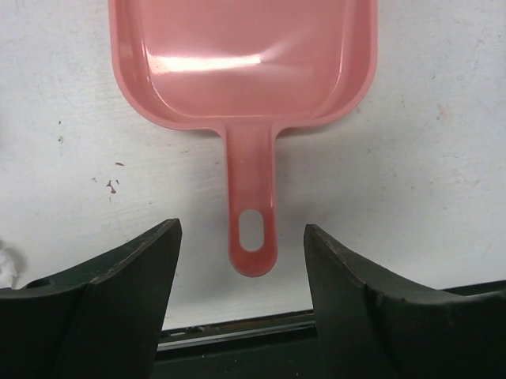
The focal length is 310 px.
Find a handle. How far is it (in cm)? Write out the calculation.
Location: (248, 142)
Endpoints: (249, 125), (252, 275)
Apparent span = √((252 - 249)² + (275 - 125)²) = 150 px
Physical span ≈ 8.1 cm
Depth = focal length × physical span / apparent span = 310 × 8.1 / 150 = 16.7 cm
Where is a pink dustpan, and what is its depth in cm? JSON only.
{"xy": [247, 70], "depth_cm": 18.8}
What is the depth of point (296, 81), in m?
0.190
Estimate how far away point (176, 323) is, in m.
0.221
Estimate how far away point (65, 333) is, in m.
0.062
